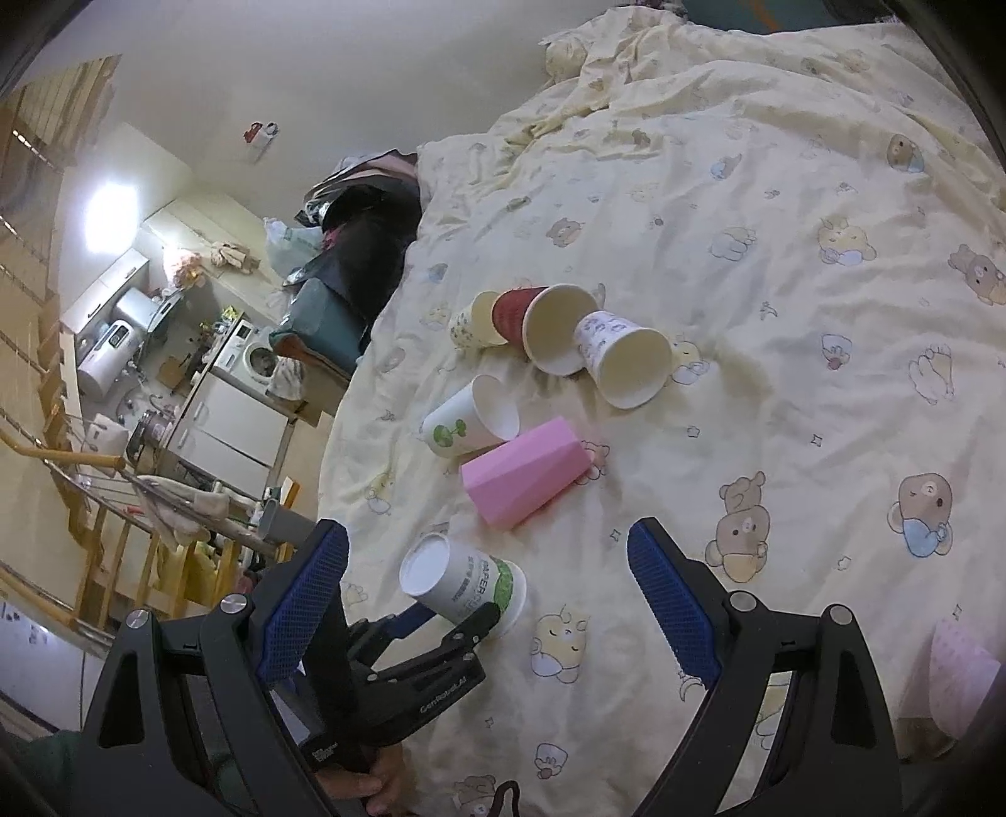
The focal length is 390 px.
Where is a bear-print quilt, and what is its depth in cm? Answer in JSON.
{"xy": [784, 202], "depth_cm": 25.6}
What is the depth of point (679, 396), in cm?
28.2
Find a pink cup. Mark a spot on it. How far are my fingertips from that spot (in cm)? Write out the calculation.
Where the fingertips would meet: pixel (490, 524), depth ≈ 12.9 cm
Pink cup: pixel (511, 481), depth ≈ 29.5 cm
Ahead = object depth − fingertip depth = 29.5 − 12.9 = 16.6 cm
Right of the fingertips ≈ 1.7 cm
Down from the fingertips ≈ 1.2 cm
Straight-line distance = √(ahead² + right² + down²) = √(16.6² + 1.7² + 1.2²) = 16.7 cm
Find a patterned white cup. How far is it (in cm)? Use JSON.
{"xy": [627, 356], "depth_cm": 27.8}
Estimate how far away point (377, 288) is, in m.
0.860
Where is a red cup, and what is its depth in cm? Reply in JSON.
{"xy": [511, 305], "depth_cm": 37.9}
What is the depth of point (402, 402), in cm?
54.4
